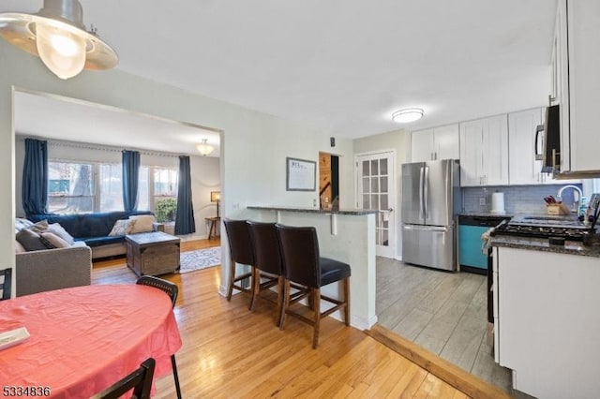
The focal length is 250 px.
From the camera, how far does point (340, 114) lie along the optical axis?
3.59 metres

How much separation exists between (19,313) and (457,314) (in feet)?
10.2

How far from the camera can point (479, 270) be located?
11.6 feet

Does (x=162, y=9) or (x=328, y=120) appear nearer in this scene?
(x=162, y=9)

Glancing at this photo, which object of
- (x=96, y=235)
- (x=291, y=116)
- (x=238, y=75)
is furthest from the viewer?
(x=96, y=235)

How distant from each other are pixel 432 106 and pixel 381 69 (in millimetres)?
1341

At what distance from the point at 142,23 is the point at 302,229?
5.93 ft

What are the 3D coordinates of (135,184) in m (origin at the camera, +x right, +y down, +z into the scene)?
(-3.88, -0.37, 5.90)

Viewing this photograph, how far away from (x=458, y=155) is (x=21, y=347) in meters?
4.81

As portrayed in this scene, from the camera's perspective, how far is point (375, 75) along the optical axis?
7.93 feet

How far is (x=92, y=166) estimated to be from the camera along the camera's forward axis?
5582 millimetres

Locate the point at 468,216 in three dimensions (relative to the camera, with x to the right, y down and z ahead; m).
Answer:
(2.44, 0.25, 3.63)

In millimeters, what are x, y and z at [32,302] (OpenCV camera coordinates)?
(-1310, 502, 1223)

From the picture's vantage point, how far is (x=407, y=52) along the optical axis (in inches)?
80.3

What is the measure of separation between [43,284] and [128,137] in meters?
3.23

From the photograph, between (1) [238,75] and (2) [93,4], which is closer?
(2) [93,4]

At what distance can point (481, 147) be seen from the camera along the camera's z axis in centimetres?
375

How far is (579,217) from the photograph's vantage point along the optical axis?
252 centimetres

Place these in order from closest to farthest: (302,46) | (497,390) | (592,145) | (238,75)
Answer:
(592,145), (497,390), (302,46), (238,75)

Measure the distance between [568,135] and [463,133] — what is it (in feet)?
9.69

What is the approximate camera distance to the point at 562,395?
132 cm

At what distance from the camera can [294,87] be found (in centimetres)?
269

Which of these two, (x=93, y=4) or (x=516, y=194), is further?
(x=516, y=194)
